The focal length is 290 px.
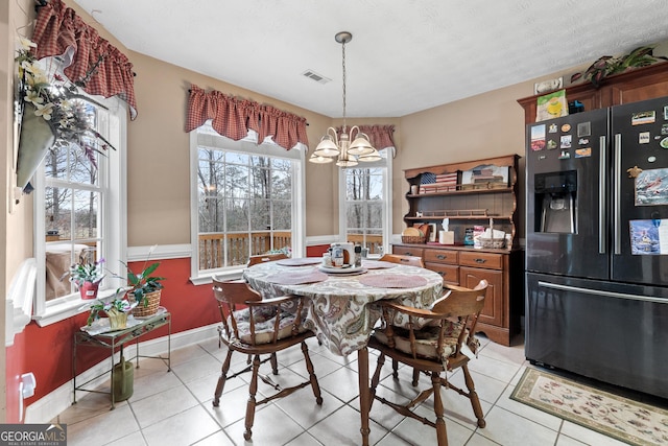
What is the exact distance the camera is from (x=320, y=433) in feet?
5.48

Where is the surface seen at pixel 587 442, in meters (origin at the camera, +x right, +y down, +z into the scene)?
(1.40, 1.22, 1.60)

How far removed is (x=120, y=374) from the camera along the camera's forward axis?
1978 mm

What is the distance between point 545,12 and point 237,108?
283 centimetres

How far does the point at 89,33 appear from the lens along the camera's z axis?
204 cm

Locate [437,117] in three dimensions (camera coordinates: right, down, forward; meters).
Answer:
(1.37, -1.39, 3.80)

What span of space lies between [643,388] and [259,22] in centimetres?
375

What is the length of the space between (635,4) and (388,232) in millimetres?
2999

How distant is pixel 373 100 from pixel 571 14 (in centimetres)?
197

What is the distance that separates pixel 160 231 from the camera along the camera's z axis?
2713 millimetres

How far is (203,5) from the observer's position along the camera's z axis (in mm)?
2033

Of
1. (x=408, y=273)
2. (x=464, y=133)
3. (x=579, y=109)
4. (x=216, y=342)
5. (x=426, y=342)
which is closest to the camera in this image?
(x=426, y=342)

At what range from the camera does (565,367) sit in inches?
88.0

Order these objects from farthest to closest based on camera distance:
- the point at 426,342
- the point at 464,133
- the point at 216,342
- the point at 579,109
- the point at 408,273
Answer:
1. the point at 464,133
2. the point at 216,342
3. the point at 579,109
4. the point at 408,273
5. the point at 426,342

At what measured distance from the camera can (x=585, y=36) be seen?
238 centimetres

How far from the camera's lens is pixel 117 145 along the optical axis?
7.97 feet

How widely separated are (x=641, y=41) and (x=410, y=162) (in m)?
2.32

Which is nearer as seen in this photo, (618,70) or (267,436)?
(267,436)

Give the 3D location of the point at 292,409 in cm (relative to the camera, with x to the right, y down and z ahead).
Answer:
(-27, 123, 189)

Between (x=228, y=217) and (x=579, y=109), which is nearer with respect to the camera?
(x=579, y=109)

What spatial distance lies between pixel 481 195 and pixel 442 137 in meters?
0.93

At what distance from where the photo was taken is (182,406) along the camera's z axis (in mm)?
1922

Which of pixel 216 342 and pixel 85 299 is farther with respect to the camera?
pixel 216 342
